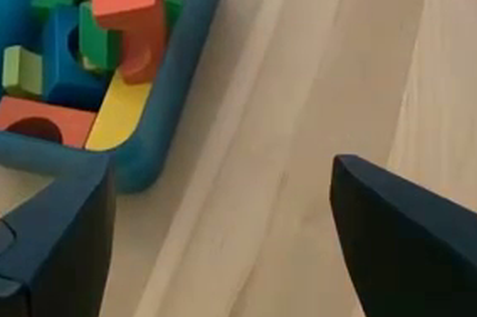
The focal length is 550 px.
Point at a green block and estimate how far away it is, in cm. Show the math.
Position in the image: (24, 66)
Endpoints: (21, 47), (21, 96)
Apparent size = 96 − 47 = 49 px
True size ≈ 3.0 cm
Depth = focal length × true size ÷ apparent size = 550 × 3.0 ÷ 49 = 33.7 cm
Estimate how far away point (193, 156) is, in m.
0.302
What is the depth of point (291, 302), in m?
0.251
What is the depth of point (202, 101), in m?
0.320
